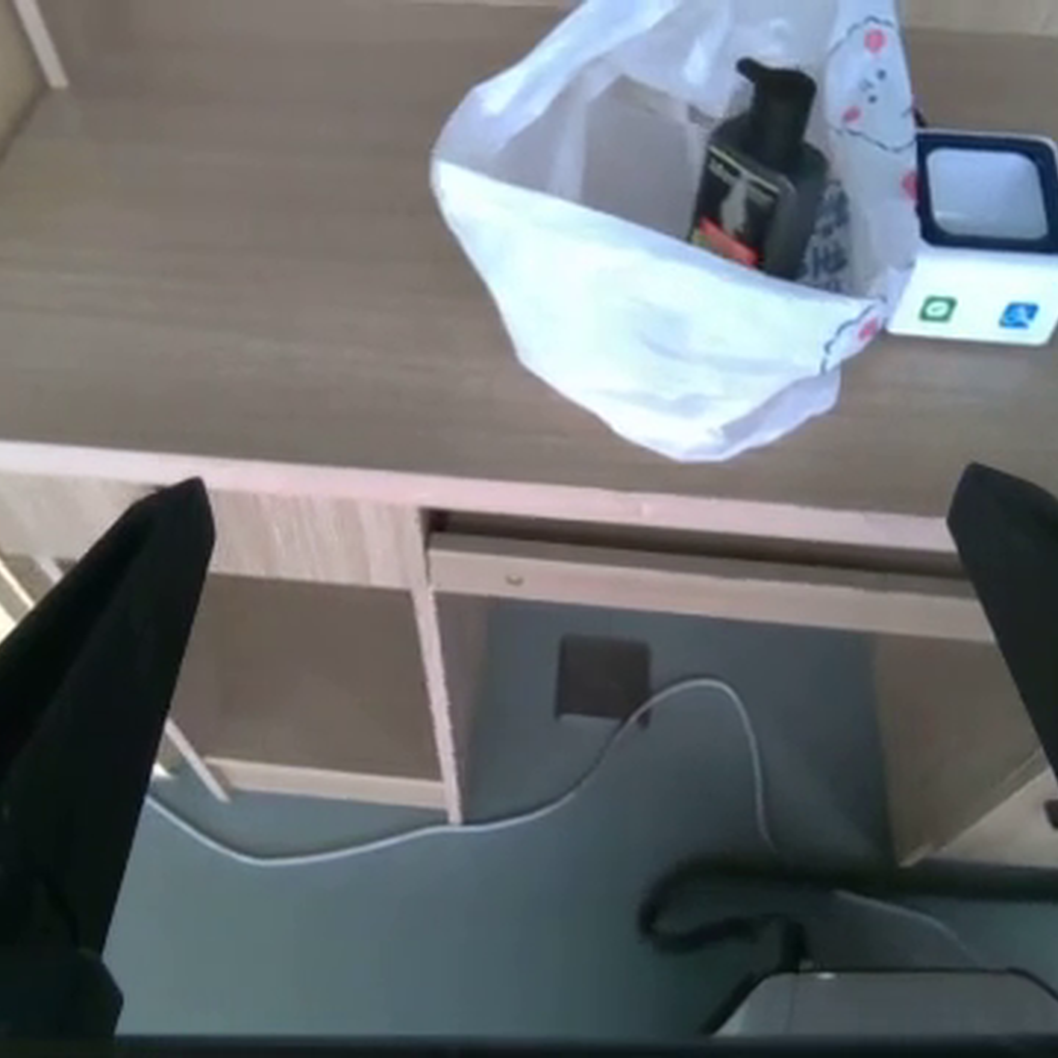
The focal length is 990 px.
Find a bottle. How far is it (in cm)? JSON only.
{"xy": [765, 171], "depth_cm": 50.0}
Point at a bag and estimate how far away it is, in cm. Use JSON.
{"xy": [695, 348], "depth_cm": 47.2}
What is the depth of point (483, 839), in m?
1.109
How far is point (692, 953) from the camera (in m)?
1.037
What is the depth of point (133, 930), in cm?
105.8
